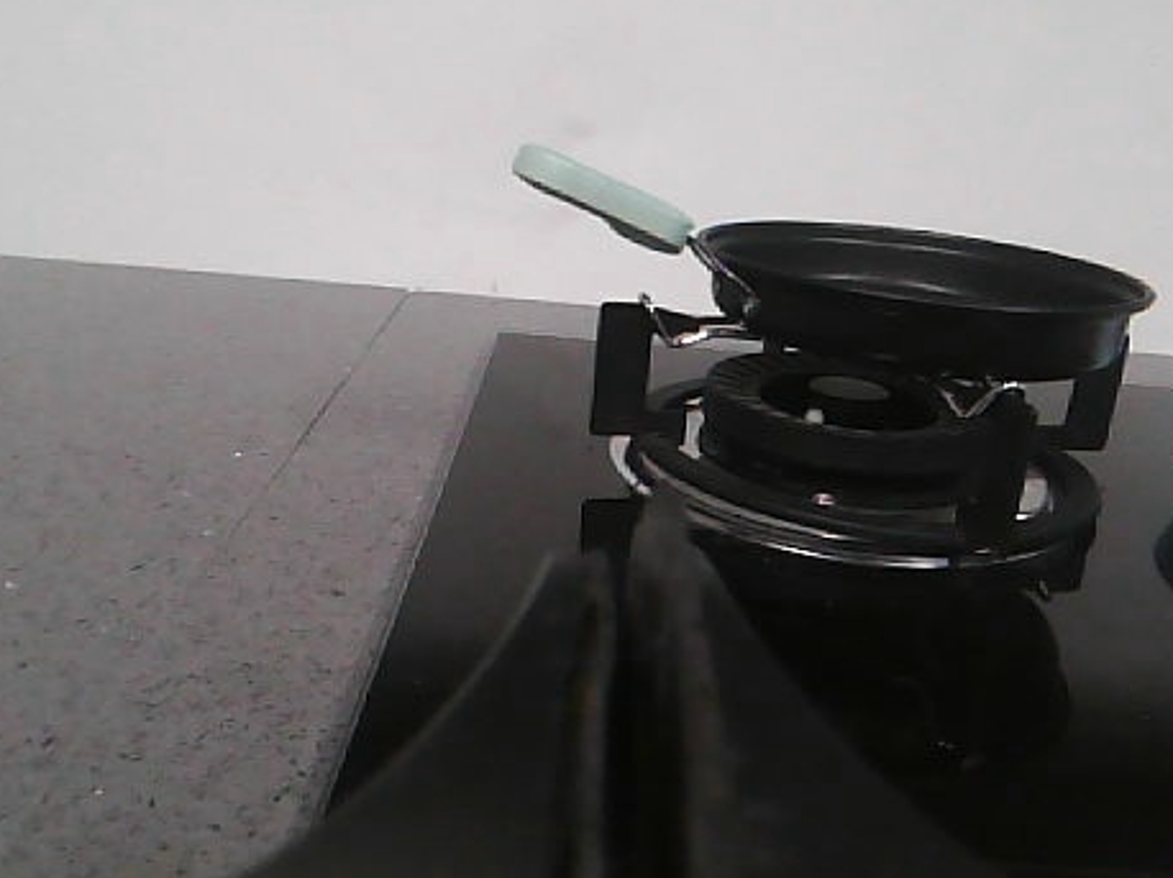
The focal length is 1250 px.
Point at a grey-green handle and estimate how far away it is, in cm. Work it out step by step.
Location: (633, 211)
Edges: (519, 156), (688, 241)
Size in the image = sqrt((688 - 519)^2 + (241 - 156)^2) = 189 px
Real size ≈ 6.2 cm
Distance from the camera = focal length * real size / size in the image = 1250 * 6.2 / 189 = 41.0 cm
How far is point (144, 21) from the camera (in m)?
0.698
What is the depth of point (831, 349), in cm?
41.0
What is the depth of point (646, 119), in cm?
71.9
